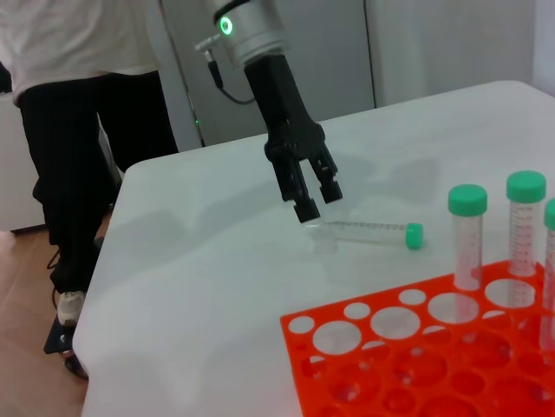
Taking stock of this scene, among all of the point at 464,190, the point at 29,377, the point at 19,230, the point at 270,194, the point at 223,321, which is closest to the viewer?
the point at 464,190

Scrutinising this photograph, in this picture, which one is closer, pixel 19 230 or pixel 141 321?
pixel 141 321

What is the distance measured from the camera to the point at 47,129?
1.25 m

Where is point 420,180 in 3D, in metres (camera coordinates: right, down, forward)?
(0.156, -0.034, 0.599)

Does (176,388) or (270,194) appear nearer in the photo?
(176,388)

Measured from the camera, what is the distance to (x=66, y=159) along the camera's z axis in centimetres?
130.6

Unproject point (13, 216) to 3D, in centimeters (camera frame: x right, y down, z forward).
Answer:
(-128.5, 3.2, 252.7)

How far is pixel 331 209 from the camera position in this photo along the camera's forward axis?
57.1cm

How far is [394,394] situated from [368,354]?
0.03 meters

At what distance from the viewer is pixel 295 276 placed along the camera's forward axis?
476mm

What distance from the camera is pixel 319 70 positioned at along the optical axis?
2040mm

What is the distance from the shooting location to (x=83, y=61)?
1168 mm

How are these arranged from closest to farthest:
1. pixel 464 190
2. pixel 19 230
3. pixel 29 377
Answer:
pixel 464 190
pixel 29 377
pixel 19 230

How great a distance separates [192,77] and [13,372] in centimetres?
125.5

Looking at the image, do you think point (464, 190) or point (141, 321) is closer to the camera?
point (464, 190)

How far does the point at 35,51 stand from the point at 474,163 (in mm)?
949

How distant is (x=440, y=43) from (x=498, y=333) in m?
1.05

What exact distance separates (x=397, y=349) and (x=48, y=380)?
1691mm

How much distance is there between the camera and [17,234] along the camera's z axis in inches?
103.43

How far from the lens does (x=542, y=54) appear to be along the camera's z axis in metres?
0.80

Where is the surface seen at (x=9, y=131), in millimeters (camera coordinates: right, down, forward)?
(-1180, -337, 2284)

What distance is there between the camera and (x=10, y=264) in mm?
2390

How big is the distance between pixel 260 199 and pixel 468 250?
324mm
